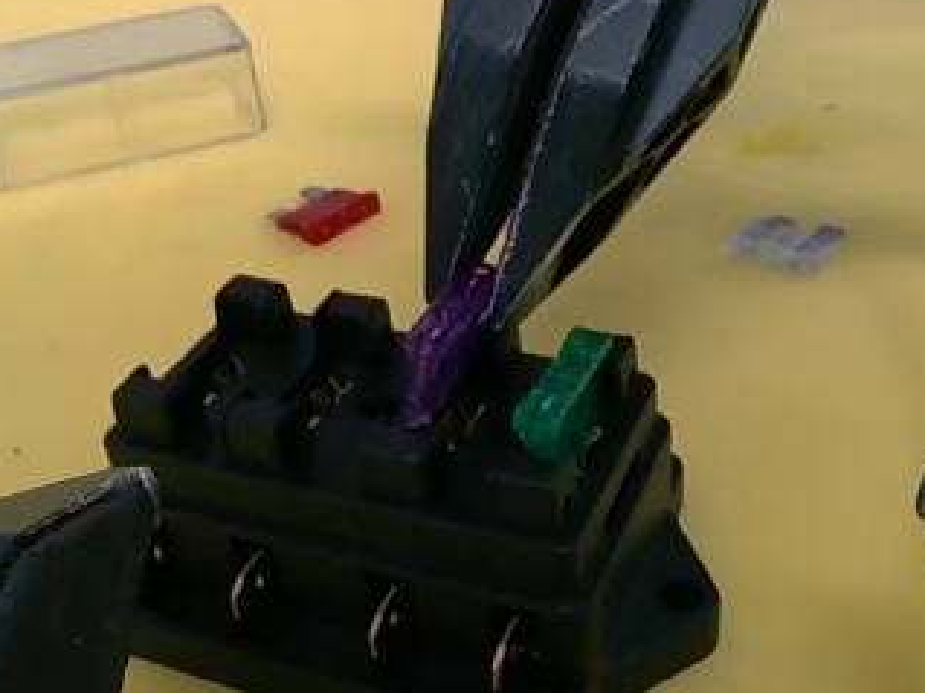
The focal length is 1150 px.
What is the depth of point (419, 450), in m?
0.124
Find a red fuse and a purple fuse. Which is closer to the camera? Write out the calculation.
Red fuse: pixel (329, 216), depth ≈ 23.7 cm
Purple fuse: pixel (445, 340), depth ≈ 13.1 cm
Compare the depths: 13.1 < 23.7
Answer: purple fuse
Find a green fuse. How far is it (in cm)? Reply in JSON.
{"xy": [561, 413], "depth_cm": 12.3}
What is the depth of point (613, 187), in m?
0.127
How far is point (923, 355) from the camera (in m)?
0.180
